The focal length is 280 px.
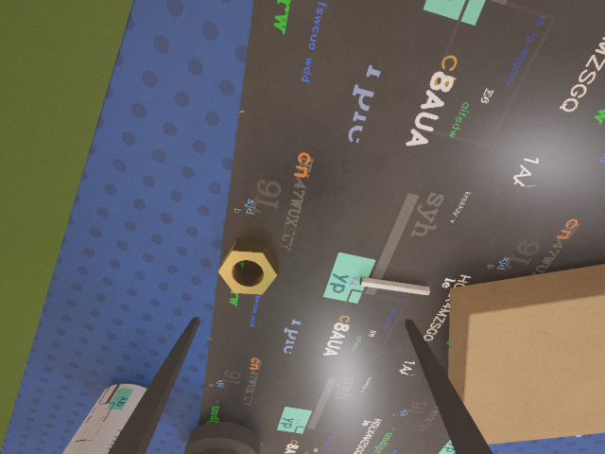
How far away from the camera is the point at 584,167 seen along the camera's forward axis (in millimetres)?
195

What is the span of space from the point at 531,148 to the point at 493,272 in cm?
10.2

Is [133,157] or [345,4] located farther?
[133,157]

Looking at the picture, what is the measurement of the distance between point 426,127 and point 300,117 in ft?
0.273

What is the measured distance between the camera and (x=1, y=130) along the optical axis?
800 mm

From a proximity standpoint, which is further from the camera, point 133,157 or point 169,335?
point 169,335

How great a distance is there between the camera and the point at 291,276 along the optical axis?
0.782 feet

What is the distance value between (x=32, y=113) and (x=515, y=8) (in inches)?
42.69

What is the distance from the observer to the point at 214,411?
1.062 feet

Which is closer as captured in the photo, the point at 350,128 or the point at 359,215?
the point at 350,128

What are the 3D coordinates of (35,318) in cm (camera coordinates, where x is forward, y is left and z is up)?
(111.6, 106.0, -36.2)

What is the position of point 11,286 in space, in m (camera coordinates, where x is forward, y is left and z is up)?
(1.046, 1.081, -0.220)

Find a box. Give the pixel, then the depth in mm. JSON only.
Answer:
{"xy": [531, 355], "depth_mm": 231}

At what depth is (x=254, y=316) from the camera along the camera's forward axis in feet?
0.849

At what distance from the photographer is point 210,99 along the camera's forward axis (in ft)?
0.587

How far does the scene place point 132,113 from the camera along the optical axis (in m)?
0.183

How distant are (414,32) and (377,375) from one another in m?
0.297

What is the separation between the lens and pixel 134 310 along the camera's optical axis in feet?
0.845

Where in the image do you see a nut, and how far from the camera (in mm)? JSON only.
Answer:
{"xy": [249, 277], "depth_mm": 228}
